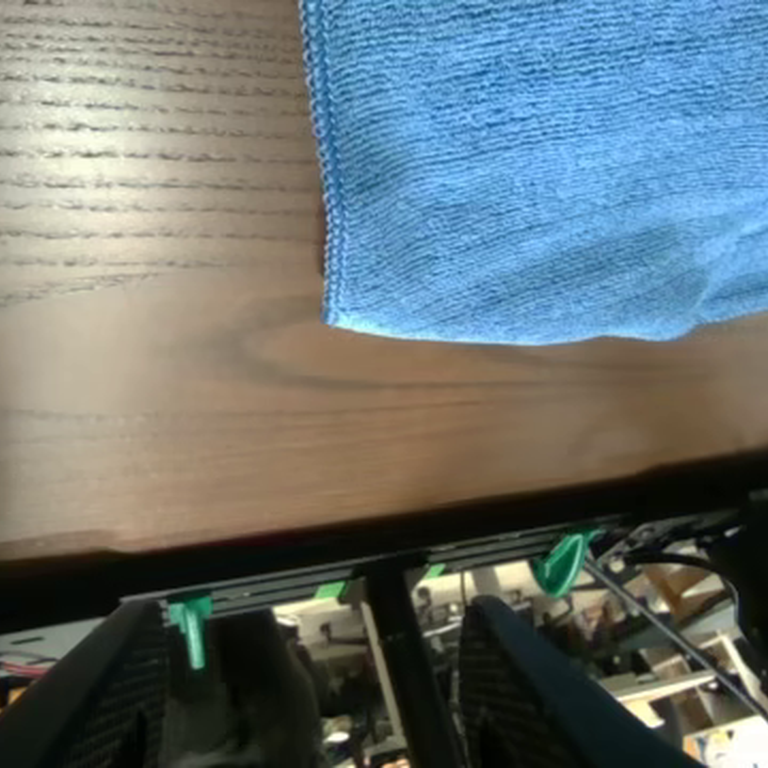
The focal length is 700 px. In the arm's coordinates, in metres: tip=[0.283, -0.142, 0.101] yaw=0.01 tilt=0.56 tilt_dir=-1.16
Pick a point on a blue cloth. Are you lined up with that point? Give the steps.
Blue cloth: at (638, 169)
Where the gripper would land: (183, 134)
Offset right in the image: about 0.125 m
Offset up in the image: about -0.027 m
Image right, in the arm's axes = (cos(yaw), sin(yaw)) = (cos(0.01), sin(0.01)) = (1.000, 0.010)
Image up, in the arm's axes = (-sin(yaw), cos(yaw)) = (-0.010, 1.000)
Move = offset right * image right + offset up * image up = 0.125 * (1.000, 0.010) + (-0.027) * (-0.010, 1.000) = (0.125, -0.026) m
Target = tip + move = (0.283, -0.142) + (0.125, -0.026) = (0.408, -0.168) m
Distance to move = sqrt(0.125^2 + (-0.026)^2) = 0.128 m
Lined up (within 0.02 m)? 0.128 >= 0.02, so no
